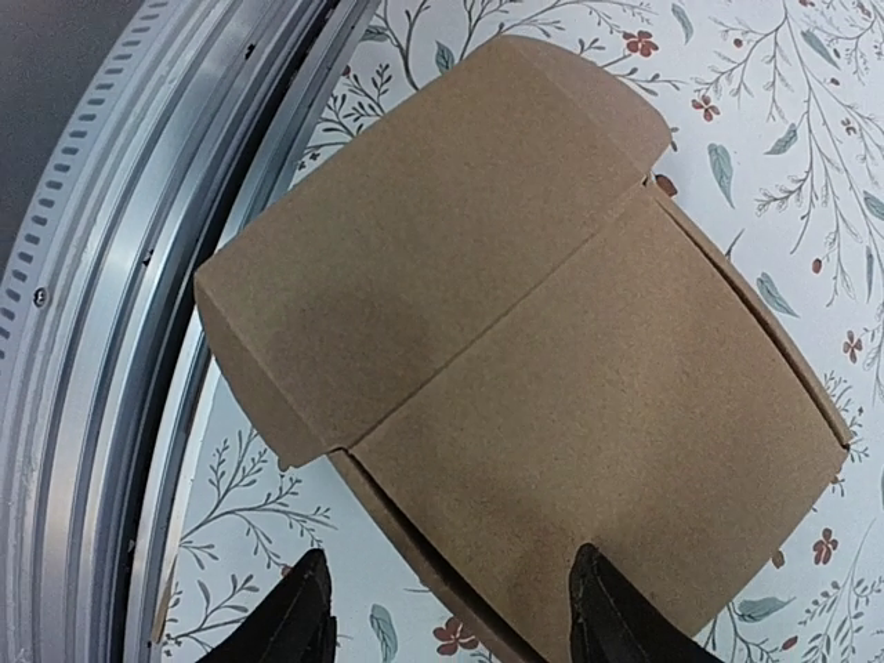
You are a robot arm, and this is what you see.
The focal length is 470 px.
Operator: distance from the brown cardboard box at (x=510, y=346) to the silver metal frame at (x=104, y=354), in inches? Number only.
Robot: 7.4
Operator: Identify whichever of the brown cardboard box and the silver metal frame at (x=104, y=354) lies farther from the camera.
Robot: silver metal frame
